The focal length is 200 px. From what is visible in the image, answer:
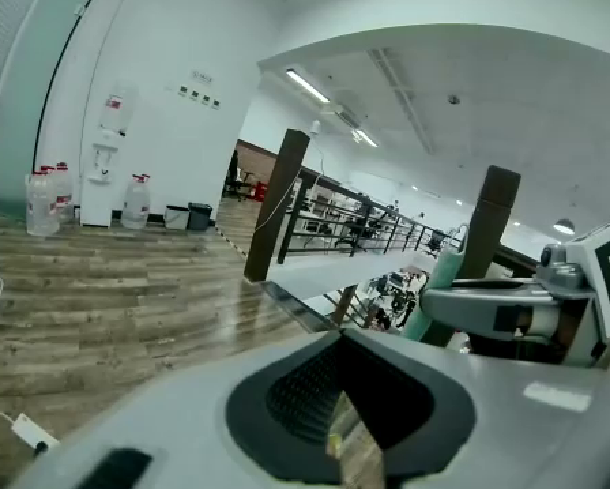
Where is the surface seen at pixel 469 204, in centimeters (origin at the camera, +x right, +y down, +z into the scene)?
(448.9, -104.9, 453.0)

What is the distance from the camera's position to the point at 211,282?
1555 millimetres

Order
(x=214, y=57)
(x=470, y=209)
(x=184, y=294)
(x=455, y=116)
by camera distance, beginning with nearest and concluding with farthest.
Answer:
(x=184, y=294) → (x=214, y=57) → (x=455, y=116) → (x=470, y=209)

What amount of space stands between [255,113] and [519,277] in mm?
5358

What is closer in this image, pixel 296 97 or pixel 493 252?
pixel 493 252

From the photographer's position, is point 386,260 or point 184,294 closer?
point 184,294

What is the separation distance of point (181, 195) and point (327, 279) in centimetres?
199.9

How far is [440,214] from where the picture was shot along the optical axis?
5068 millimetres

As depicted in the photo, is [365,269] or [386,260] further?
[386,260]

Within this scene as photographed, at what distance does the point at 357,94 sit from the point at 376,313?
581.0 cm

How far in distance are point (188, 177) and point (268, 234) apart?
1338 millimetres

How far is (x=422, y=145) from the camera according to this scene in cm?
482.0

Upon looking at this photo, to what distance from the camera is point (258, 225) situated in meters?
1.67

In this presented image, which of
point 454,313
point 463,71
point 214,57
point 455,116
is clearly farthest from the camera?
point 455,116

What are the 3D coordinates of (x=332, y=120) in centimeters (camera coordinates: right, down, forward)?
(76.1, -373.8, 553.0)

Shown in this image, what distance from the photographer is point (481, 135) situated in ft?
10.51

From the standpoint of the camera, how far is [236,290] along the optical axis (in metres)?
1.57

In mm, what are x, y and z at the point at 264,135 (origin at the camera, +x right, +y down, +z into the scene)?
(-1059, -2689, 4743)

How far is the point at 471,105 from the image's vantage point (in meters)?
2.57

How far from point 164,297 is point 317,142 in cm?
578.1

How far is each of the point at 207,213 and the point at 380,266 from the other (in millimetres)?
3083

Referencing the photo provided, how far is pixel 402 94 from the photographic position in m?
3.21

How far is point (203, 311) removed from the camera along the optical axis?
123.6 centimetres
